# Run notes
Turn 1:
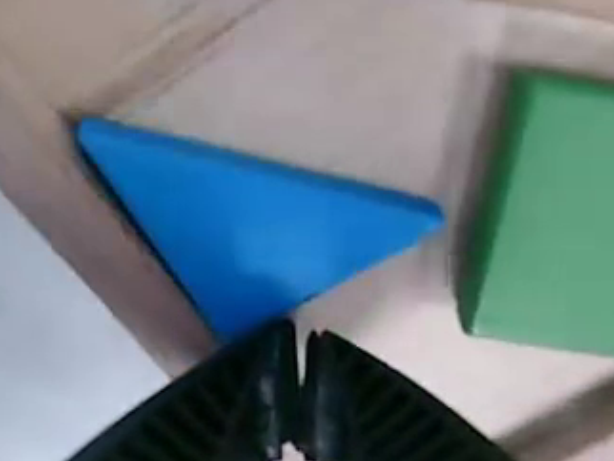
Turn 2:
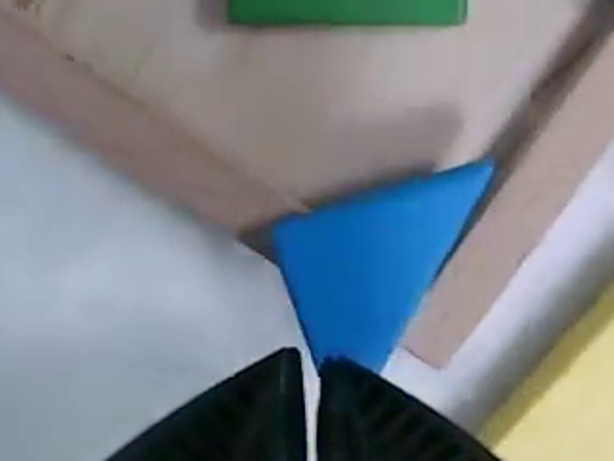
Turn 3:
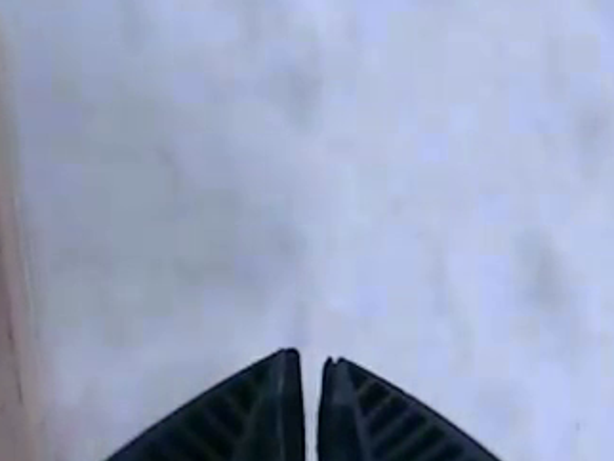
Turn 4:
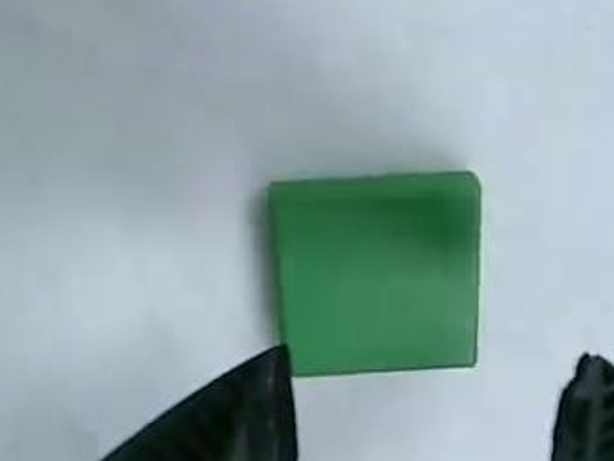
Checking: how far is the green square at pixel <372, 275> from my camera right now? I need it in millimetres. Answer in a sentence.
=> The camera depth at the green square at pixel <372, 275> is 149 mm.
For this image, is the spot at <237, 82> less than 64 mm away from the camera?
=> no
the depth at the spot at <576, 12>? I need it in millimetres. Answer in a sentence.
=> Looking through the camera, the spot at <576, 12> is about 141 mm away.
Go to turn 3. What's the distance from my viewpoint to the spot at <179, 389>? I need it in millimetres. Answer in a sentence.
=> The spot at <179, 389> appears at a camera distance of 151 mm.
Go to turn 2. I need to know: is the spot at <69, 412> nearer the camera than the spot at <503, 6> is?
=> no
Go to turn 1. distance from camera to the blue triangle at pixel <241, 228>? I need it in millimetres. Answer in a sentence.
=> The depth of the blue triangle at pixel <241, 228> is 124 mm.
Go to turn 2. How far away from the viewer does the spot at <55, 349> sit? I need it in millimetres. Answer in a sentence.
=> The photo places the spot at <55, 349> at a depth of 151 mm.
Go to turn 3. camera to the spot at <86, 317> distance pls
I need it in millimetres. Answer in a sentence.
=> The camera depth at the spot at <86, 317> is 149 mm.
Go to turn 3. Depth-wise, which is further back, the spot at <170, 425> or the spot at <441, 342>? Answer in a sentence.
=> Out of the spot at <170, 425> and the spot at <441, 342>, the one further from the camera is the spot at <441, 342>.
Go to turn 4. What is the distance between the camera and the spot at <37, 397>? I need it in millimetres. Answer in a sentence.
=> By my estimate, the spot at <37, 397> is 166 mm from the camera.
